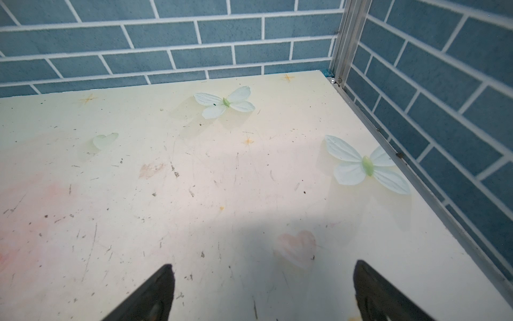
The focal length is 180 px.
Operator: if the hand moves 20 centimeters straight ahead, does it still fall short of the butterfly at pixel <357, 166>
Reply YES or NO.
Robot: NO
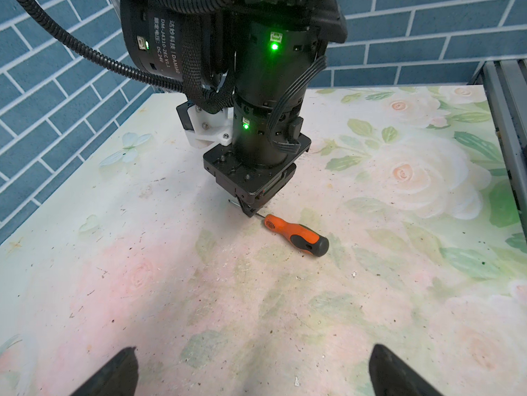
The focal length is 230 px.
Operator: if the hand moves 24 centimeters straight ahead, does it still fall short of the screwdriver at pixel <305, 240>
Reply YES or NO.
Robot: NO
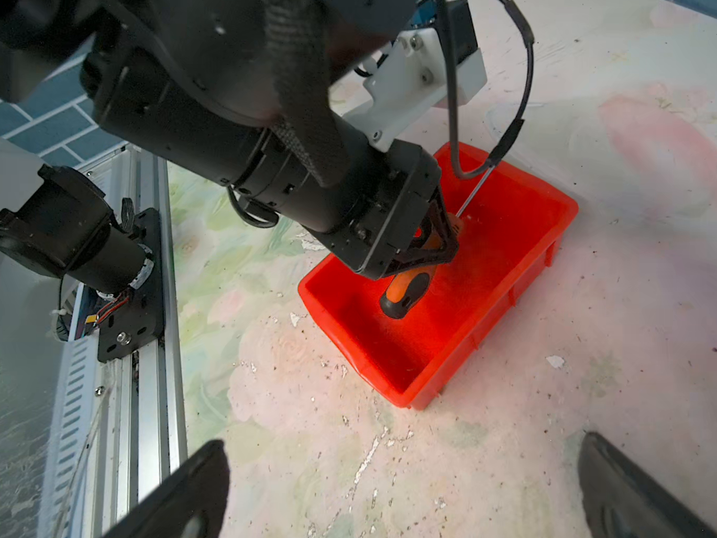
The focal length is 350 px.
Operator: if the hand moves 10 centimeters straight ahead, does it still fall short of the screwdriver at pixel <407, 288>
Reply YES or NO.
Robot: YES
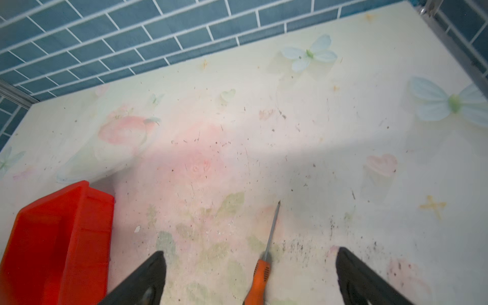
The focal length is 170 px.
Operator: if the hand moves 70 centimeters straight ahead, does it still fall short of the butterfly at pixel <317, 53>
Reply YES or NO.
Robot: NO
